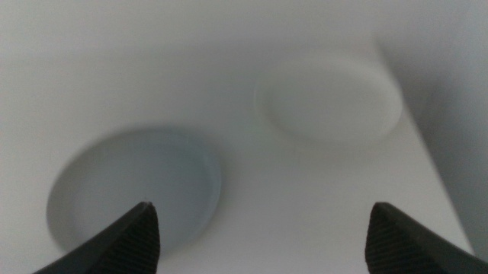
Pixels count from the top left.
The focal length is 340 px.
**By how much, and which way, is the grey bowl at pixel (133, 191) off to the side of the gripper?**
That's 0.133 meters to the left.

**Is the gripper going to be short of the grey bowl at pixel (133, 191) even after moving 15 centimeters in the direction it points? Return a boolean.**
true

